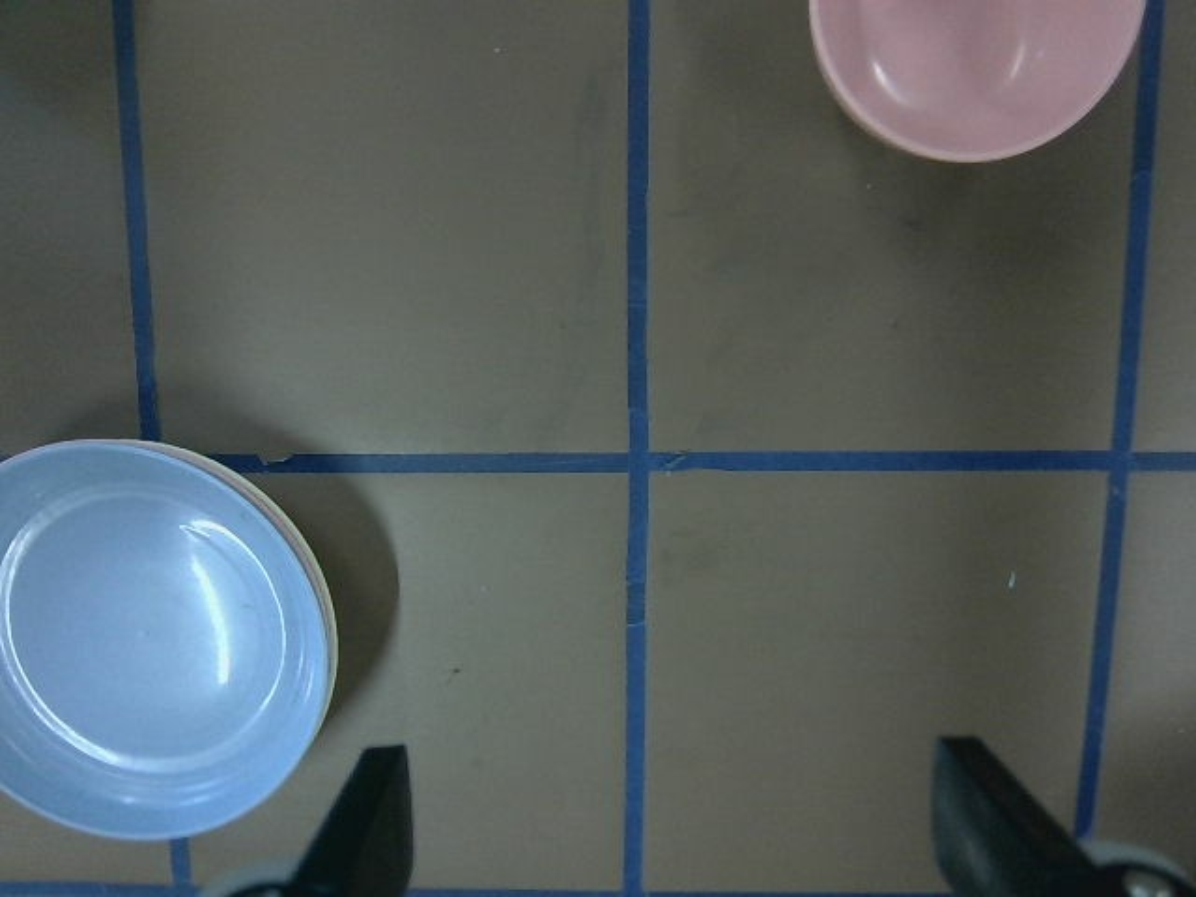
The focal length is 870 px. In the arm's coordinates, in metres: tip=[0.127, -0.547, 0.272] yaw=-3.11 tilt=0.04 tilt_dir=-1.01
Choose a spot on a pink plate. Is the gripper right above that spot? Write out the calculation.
Pink plate: at (953, 79)
Where the gripper would land: (639, 520)
Error right in the image ≈ 0.152 m
Error up in the image ≈ 0.206 m
Image right, in the arm's axes = (cos(yaw), sin(yaw)) = (cos(-3.11), sin(-3.11)) = (-1.000, -0.032)
Image up, in the arm's axes = (-sin(yaw), cos(yaw)) = (0.032, -1.000)
Move = error right × image right + error up × image up = 0.152 × (-1.000, -0.032) + 0.206 × (0.032, -1.000) = (-0.145, -0.211) m
Target = tip + move = (0.127, -0.547) + (-0.145, -0.211) = (-0.018, -0.758) m
Distance to move = √((-0.145)² + (-0.211)²) = 0.256 m
Lined up (within 0.02 m)? 0.256 ≥ 0.02, so no
